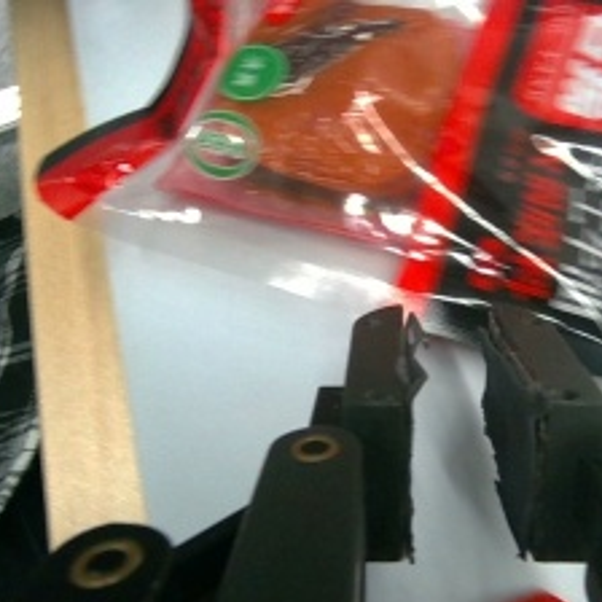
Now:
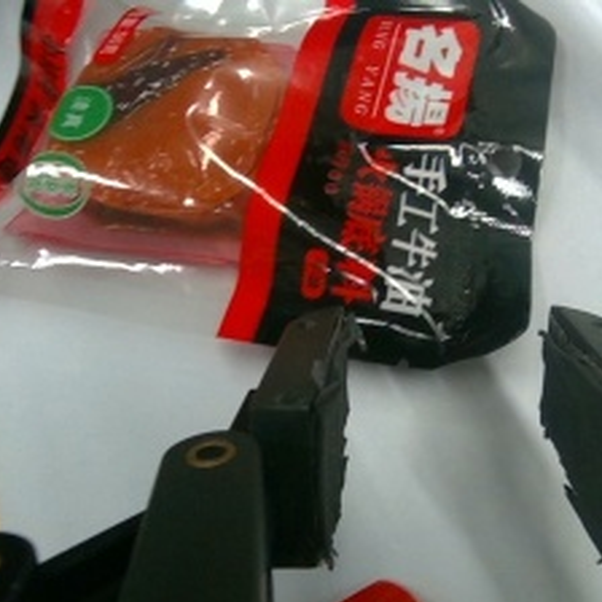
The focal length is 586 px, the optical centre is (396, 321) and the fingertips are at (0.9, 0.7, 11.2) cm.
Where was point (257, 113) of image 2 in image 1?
[430, 90]
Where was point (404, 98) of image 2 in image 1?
[580, 88]
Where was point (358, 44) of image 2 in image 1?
[534, 26]
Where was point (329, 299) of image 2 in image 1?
[496, 291]
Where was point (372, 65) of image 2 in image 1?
[547, 51]
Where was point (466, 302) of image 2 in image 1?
out of view
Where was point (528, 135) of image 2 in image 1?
out of view
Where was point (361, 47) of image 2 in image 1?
[536, 29]
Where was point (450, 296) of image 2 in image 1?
out of view
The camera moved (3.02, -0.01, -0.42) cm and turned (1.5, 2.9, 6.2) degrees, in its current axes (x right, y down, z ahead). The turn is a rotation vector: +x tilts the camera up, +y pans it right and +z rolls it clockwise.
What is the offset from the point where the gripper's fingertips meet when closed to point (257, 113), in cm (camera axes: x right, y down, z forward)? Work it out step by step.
Same point in image 1: (430, 90)
Lens distortion: small
Corrected for the turn = (430, 90) rotated by (-1.5, -2.9, -6.2) degrees = (376, 107)
Shift in x = 376 - 257 = 119 px
Pixels from centre = 376 - 396 = -20 px
Depth = (focal length · move right - pixels from centre · move ahead) / shift = (586 · 3.02 - (-20) · (-0.42)) / 119 = (1769.72 - 8.4) / 119 = 1761.32 / 119 = 14.8 cm
Right of the camera = (x - centre x) · depth / focal length = (257 - 396) · 14.8 / 586 = -3.5 cm
Down from the camera = (y - centre y) · depth / focal length = (113 - 321) · 14.8 / 586 = -5.3 cm
Offset = (right, down, depth) - fingertips = (-3.5, -5.3, 14.8) - (0.9, 0.7, 11.2) = (-4.4, -6.0, 3.6) cm
Would closing now pinch that exact spot? no
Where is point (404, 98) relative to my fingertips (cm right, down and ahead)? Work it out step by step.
Same point in image 1: (580, 88)
Lens distortion: small
Corrected for the turn = (580, 88) rotated by (-1.5, -2.9, -6.2) degrees = (522, 92)
Shift in x = 522 - 404 = 118 px
Pixels from centre = 522 - 396 = 126 px
Depth = (focal length · move right - pixels from centre · move ahead) / shift = (586 · 3.02 - 126 · (-0.42)) / 118 = (1769.72 - (-52.92)) / 118 = 1822.64 / 118 = 15.4 cm
Right of the camera = (x - centre x) · depth / focal length = (404 - 396) · 15.4 / 586 = 0.2 cm
Down from the camera = (y - centre y) · depth / focal length = (98 - 321) · 15.4 / 586 = -5.9 cm
Offset = (right, down, depth) - fingertips = (0.2, -5.9, 15.4) - (0.9, 0.7, 11.2) = (-0.7, -6.6, 4.2) cm
Would closing now pinch that exact spot? no
